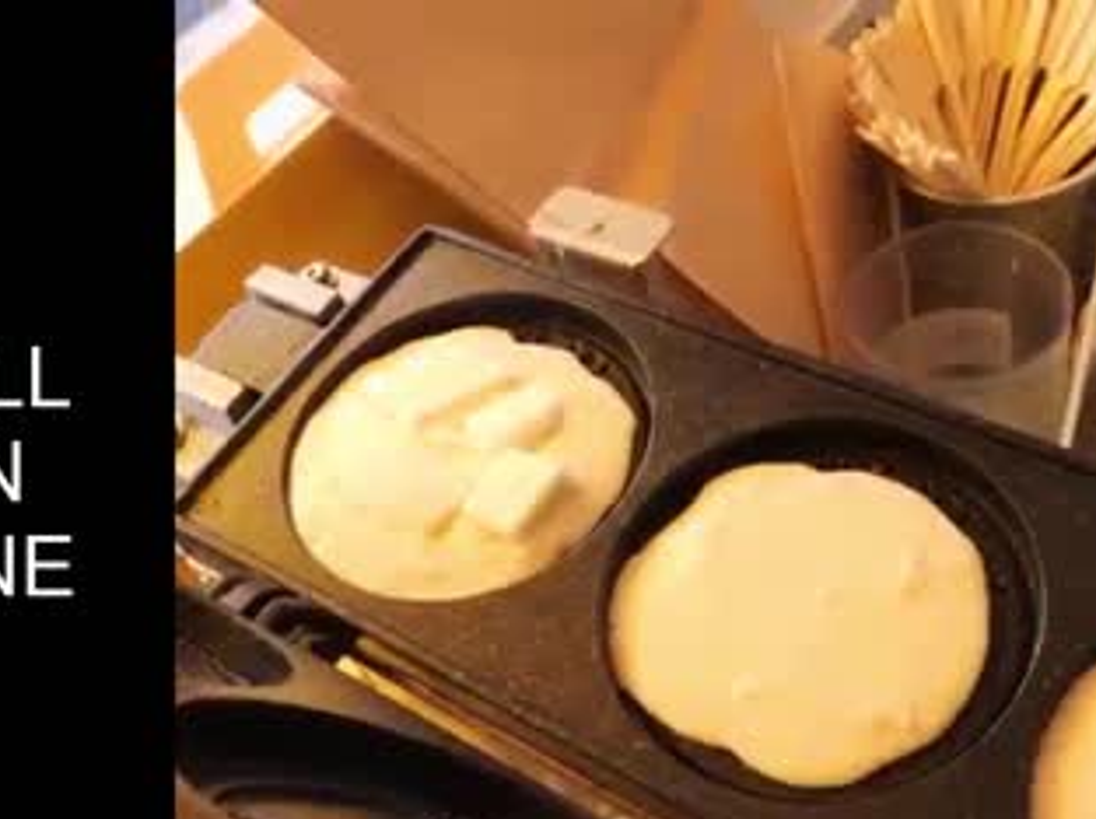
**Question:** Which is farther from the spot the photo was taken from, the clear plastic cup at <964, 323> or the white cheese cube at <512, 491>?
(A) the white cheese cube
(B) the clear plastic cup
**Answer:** B

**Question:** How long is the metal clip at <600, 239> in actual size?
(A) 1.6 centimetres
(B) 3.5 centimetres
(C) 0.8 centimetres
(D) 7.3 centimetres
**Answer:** B

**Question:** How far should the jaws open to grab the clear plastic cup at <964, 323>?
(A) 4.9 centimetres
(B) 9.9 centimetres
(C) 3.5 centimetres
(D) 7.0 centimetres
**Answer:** D

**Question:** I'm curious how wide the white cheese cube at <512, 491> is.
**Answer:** 2.2 centimetres

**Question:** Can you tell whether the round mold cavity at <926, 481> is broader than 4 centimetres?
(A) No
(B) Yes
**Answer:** B

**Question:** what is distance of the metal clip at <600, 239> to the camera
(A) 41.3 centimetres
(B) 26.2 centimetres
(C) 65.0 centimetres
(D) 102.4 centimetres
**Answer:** C

